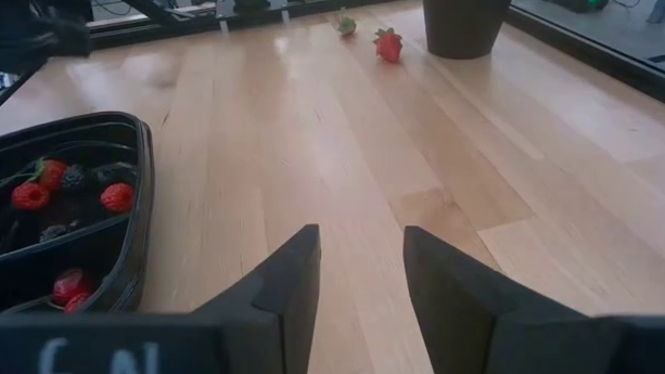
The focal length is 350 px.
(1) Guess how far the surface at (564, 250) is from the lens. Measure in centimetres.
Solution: 21.8 centimetres
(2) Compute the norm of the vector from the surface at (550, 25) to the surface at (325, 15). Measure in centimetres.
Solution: 34.4 centimetres
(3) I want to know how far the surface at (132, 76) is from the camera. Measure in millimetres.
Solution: 490 millimetres
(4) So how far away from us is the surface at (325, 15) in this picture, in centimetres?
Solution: 60.6 centimetres
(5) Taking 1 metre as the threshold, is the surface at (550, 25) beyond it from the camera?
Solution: no
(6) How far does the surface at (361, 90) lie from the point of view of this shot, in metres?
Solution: 0.397 metres
